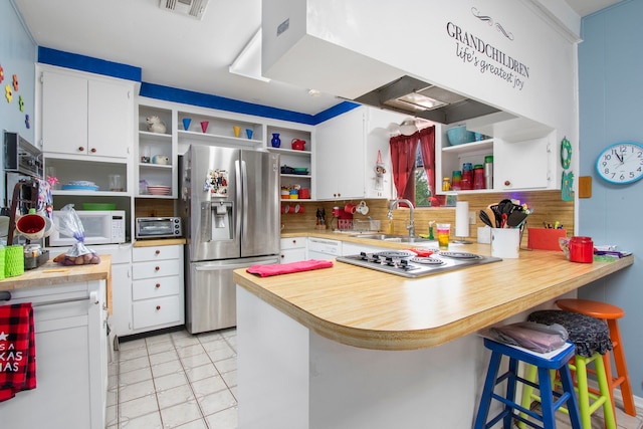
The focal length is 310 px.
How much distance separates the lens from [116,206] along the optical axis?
3.03 metres

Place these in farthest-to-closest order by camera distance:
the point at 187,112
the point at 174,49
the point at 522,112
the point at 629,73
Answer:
the point at 187,112, the point at 174,49, the point at 629,73, the point at 522,112

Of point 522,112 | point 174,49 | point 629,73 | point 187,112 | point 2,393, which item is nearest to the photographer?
point 2,393

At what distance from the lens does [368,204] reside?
3.92 meters

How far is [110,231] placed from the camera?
275 cm

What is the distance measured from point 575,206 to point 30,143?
3973 millimetres

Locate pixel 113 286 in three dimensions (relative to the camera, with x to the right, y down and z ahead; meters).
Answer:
(-1.85, 0.64, 2.76)

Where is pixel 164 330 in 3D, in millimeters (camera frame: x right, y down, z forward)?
(-1563, 1148, 3082)

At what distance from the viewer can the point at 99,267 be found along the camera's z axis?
5.27 ft

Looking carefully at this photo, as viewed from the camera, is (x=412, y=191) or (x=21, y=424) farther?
(x=412, y=191)

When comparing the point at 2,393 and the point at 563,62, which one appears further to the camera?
the point at 563,62

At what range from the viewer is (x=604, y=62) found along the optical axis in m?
2.08

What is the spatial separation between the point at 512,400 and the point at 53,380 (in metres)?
2.13

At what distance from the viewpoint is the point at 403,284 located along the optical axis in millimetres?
1155

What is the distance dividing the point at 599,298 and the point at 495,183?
1031 millimetres

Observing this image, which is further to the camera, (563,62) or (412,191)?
(412,191)

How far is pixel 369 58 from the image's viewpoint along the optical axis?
1.05 metres

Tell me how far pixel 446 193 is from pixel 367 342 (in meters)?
2.13

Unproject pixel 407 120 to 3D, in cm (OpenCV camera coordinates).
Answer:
(77, -85, 278)

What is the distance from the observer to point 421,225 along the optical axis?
321 cm

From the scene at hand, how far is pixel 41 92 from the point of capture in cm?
255

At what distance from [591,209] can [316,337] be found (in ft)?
7.48

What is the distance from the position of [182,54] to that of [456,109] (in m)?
2.30
